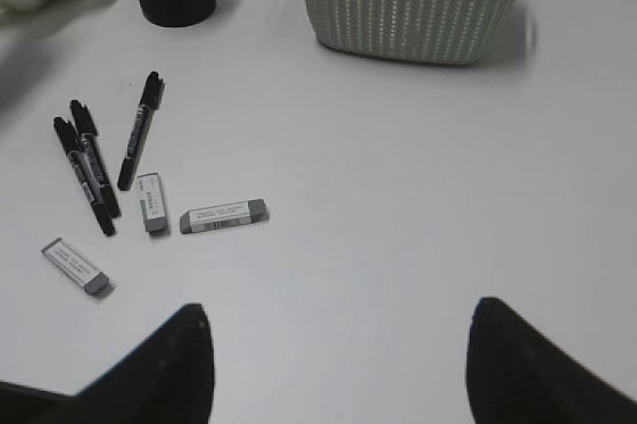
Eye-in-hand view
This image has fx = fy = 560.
<question>Sideways move to line up with the pens, please.</question>
<answer>From here, 162mm to the left.</answer>
<question>Tell me the along-axis distance from the gripper's tips to the pens.</question>
<answer>Roughly 355mm ahead of the tips.</answer>
